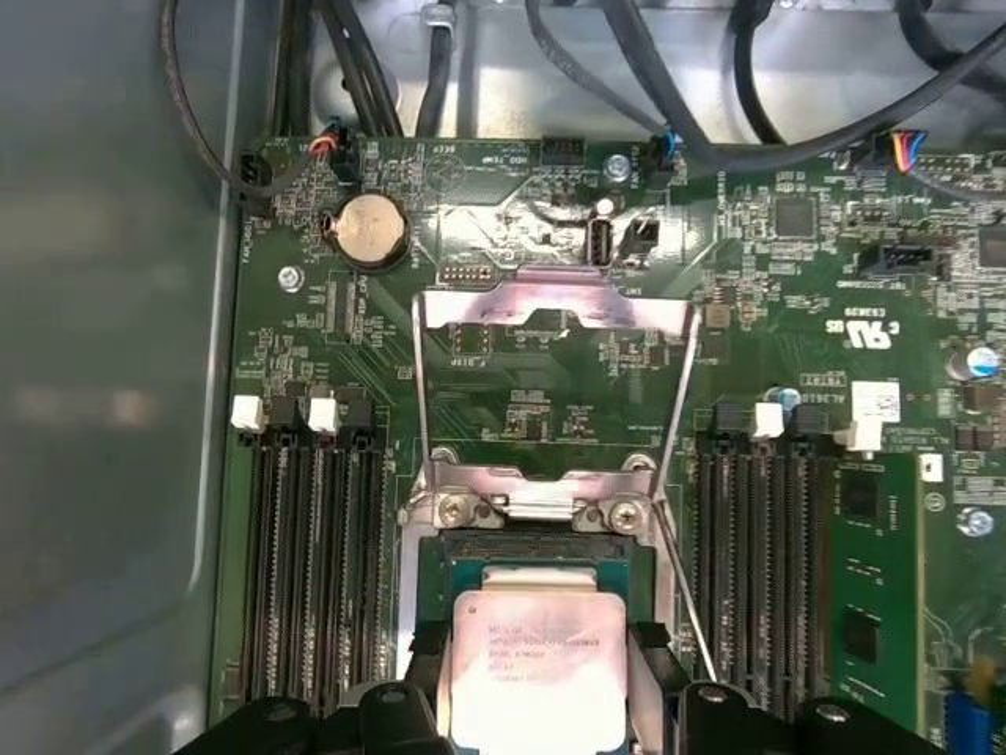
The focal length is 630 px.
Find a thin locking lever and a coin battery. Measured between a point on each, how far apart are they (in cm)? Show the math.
Thin locking lever: pixel (693, 622), depth: about 16.9 cm
Coin battery: pixel (365, 232), depth: about 17.6 cm
Difference across the image: about 14.1 cm
Depth difference = 17.6 - 16.9 = 0.7 cm
Straight-line distance = sqrt(difference across the image^2 + depth difference^2) = sqrt(14.1^2 + 0.7^2) = 14.1 cm
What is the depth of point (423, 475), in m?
0.173
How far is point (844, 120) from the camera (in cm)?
19.3
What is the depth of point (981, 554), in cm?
17.0
